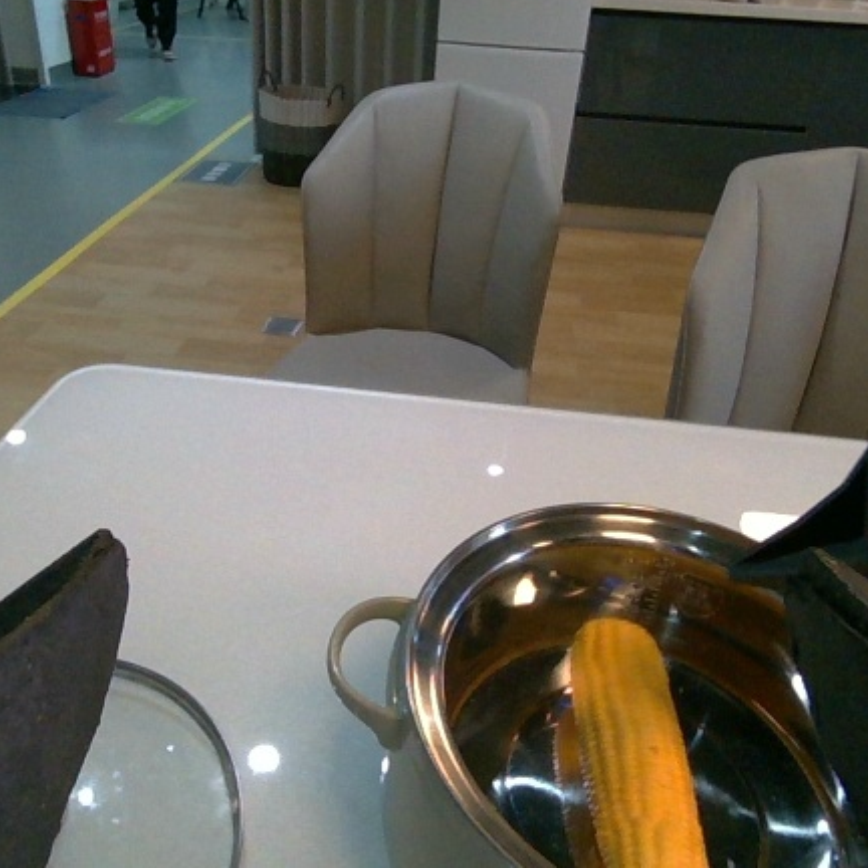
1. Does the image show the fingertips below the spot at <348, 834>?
no
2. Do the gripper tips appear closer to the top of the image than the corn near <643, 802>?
yes
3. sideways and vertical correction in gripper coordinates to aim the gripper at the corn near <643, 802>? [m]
0.098 right, 0.233 down
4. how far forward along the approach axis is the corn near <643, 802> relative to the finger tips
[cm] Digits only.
11.9
